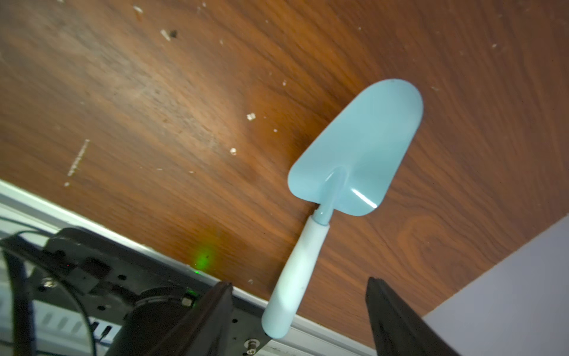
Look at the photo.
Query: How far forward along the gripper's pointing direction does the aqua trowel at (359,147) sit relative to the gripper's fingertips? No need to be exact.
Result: 6 cm
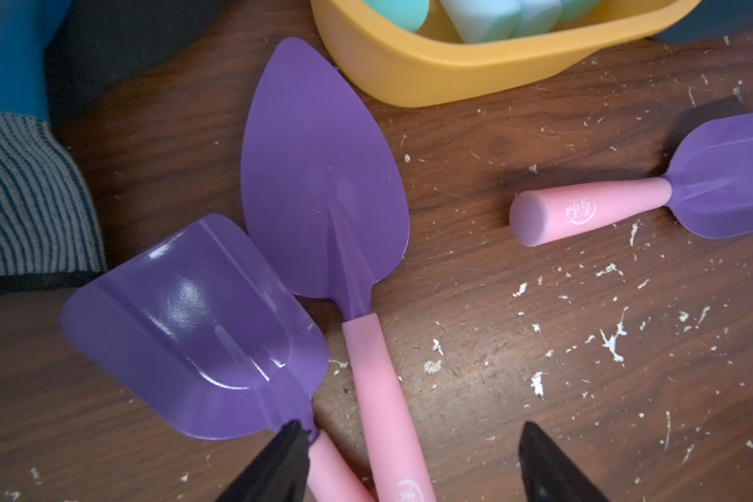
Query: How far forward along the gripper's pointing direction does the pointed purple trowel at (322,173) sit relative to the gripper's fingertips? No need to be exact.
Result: 7 cm
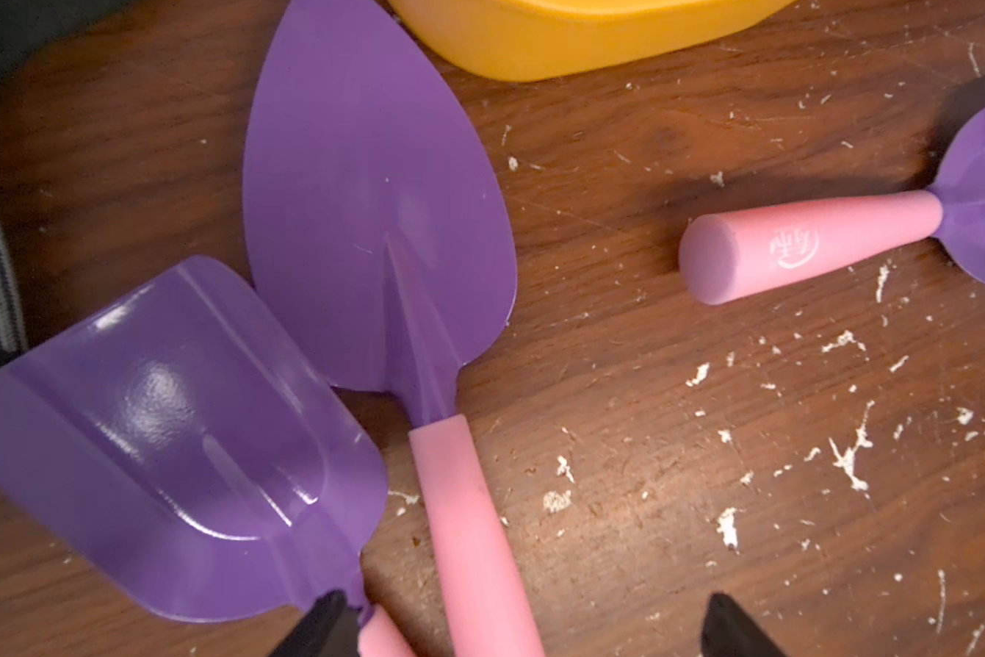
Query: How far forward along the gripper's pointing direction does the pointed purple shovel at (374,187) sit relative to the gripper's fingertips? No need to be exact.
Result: 8 cm
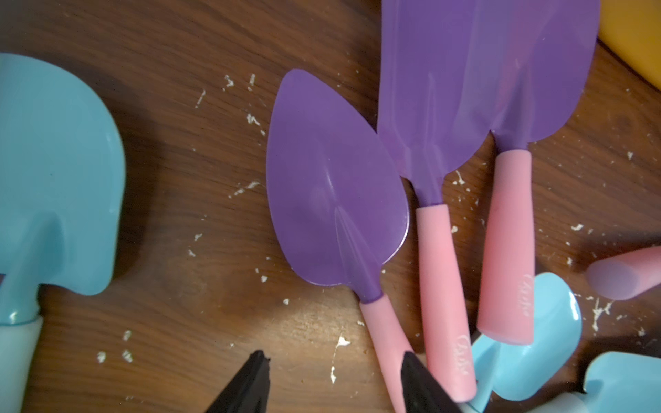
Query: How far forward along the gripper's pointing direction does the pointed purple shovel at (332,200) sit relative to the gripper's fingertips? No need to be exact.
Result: 5 cm
